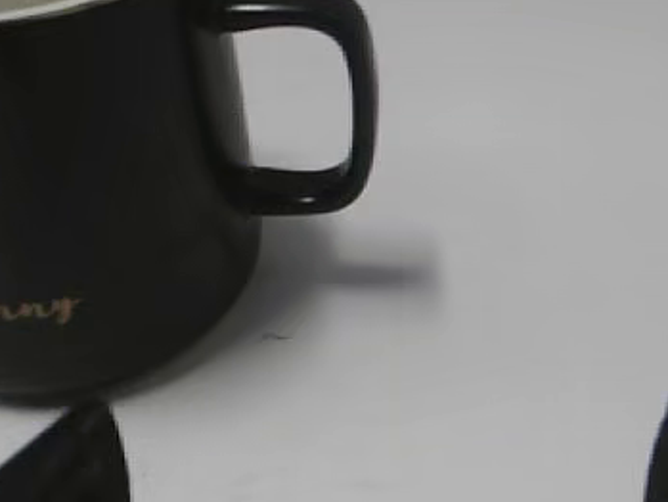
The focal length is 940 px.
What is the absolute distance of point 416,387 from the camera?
20.7 cm

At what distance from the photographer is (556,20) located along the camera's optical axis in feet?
1.060

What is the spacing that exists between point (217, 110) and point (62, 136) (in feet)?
0.123

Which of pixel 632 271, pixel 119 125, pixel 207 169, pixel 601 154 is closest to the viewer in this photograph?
pixel 119 125

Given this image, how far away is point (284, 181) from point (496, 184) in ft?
0.230

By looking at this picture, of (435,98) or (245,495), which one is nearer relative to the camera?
(245,495)

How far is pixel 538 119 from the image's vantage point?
0.281 meters

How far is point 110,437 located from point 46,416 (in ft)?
0.317

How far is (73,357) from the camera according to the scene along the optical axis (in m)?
0.196

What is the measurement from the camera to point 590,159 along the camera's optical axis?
10.45 inches

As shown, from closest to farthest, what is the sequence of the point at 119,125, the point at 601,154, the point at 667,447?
1. the point at 667,447
2. the point at 119,125
3. the point at 601,154

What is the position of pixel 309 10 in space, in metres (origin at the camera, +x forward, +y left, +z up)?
(0.191, 0.005, 0.048)

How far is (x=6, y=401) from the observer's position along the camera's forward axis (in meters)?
0.207

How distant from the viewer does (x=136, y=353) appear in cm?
20.2

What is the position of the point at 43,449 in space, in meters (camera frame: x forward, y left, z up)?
(0.104, 0.031, -0.022)

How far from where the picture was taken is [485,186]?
258 millimetres

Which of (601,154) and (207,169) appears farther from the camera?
(601,154)

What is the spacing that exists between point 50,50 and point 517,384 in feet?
0.384

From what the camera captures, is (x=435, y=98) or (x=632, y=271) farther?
(x=435, y=98)

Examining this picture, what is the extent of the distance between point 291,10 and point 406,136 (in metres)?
0.091

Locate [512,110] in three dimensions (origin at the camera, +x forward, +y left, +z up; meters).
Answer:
(0.284, -0.054, 0.043)

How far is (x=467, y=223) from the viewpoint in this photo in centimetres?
24.6
